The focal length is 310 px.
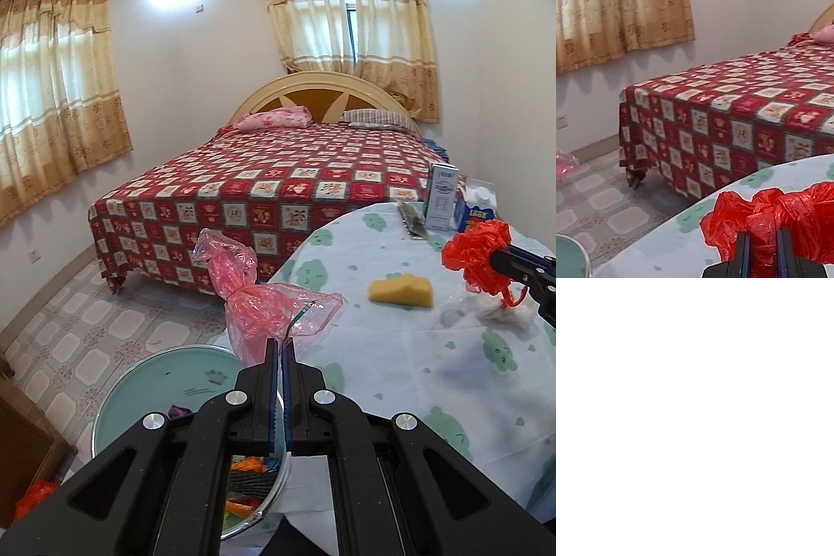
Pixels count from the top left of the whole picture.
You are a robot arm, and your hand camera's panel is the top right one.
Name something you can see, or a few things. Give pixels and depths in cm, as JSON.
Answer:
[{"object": "red checked cover", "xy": [812, 114], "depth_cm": 66.8}, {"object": "knotted bright red plastic bag", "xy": [812, 224], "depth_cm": 11.9}]

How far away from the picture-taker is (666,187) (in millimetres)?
1663

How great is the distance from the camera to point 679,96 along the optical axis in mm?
1063

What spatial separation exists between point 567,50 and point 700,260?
6.583 ft

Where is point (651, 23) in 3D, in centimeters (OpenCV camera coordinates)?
(-36.2, -88.5, 226.4)

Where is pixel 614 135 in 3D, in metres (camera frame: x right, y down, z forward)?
(-0.632, -0.033, 2.364)

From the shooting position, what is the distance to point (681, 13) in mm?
2388

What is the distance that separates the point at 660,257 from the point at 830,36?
7.102ft

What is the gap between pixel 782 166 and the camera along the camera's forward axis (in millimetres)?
427

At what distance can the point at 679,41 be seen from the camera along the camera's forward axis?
8.036 feet

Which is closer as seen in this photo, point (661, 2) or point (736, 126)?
point (736, 126)

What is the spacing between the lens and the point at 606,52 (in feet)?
6.881

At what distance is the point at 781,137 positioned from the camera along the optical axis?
2.342ft

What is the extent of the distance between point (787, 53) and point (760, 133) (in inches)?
45.81

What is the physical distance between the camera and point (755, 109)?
780 millimetres

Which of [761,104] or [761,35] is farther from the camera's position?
[761,35]

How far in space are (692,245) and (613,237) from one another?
1148 millimetres

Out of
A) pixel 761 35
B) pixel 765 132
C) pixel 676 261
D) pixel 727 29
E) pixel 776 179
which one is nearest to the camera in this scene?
pixel 676 261
